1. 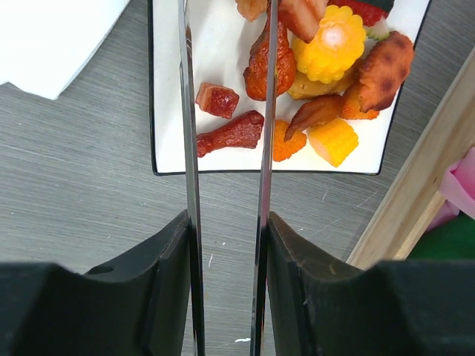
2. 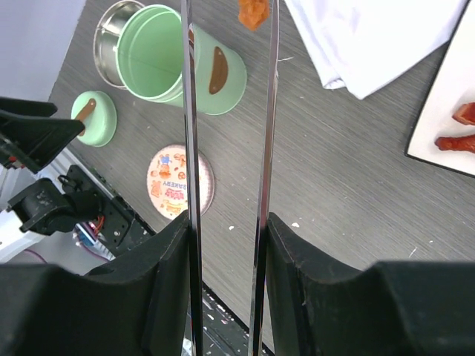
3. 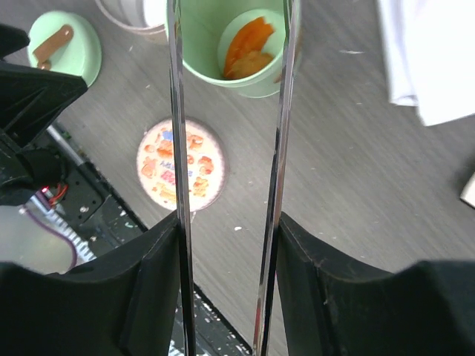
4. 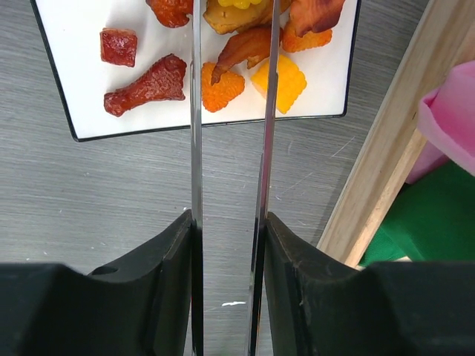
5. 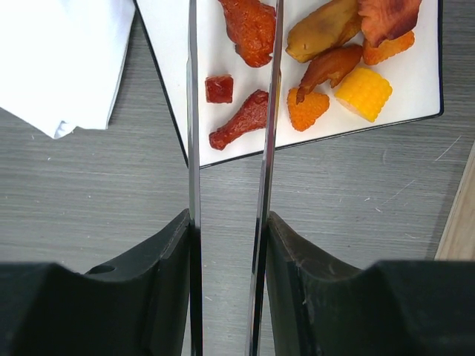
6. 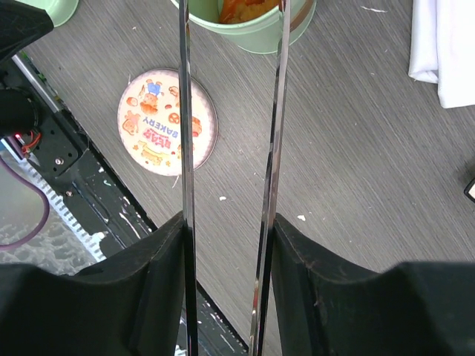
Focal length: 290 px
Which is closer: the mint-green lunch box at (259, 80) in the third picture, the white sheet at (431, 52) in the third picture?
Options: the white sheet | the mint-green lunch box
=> the mint-green lunch box
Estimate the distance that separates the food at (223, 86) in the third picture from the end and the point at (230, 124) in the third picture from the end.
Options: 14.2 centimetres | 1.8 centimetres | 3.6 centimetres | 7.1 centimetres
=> 3.6 centimetres
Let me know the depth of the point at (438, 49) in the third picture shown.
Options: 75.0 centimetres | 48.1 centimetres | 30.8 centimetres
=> 30.8 centimetres
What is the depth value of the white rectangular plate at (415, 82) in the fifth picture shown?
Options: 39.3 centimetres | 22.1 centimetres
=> 22.1 centimetres
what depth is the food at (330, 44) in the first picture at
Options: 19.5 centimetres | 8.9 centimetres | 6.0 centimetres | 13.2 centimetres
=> 19.5 centimetres
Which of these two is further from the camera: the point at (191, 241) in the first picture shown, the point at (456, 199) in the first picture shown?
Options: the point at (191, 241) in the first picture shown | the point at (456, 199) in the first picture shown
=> the point at (456, 199) in the first picture shown
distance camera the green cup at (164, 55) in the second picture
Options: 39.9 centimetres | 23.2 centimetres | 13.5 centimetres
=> 39.9 centimetres
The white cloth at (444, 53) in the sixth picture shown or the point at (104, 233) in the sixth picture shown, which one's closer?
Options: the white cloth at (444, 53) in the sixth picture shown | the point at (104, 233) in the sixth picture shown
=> the white cloth at (444, 53) in the sixth picture shown
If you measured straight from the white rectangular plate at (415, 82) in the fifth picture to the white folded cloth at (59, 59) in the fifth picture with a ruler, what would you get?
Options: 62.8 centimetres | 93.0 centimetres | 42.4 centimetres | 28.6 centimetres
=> 28.6 centimetres
